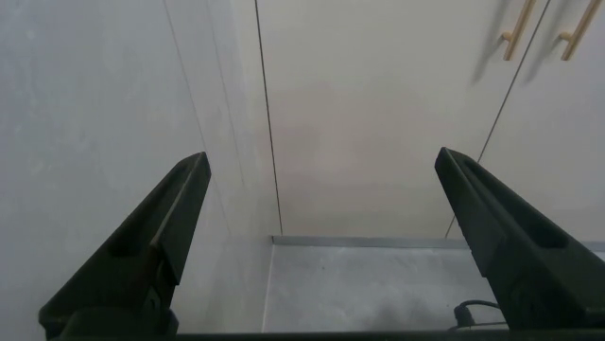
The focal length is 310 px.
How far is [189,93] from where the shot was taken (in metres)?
0.277

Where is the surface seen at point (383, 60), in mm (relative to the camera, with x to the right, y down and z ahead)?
(120, -169, 455)

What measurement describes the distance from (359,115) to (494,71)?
8.33 inches

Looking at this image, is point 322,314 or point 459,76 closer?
point 459,76

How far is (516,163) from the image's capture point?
0.575 m

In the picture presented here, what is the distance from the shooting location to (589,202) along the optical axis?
63.2cm

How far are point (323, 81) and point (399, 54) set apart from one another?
0.117 m

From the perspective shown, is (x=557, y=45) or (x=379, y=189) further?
(x=379, y=189)

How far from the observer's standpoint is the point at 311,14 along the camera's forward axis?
1.357 feet

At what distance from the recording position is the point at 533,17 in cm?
41.9

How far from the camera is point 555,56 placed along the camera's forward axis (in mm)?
450

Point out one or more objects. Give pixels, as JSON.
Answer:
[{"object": "tiled wall", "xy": [84, 114]}]

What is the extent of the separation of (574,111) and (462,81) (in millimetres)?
208

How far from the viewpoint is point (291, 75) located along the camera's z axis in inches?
18.54

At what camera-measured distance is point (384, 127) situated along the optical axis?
0.531 meters

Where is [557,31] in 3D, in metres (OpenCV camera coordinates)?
(0.359, -0.201, 0.428)

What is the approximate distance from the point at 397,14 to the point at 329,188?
33.4 centimetres

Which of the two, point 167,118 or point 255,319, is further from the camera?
point 255,319
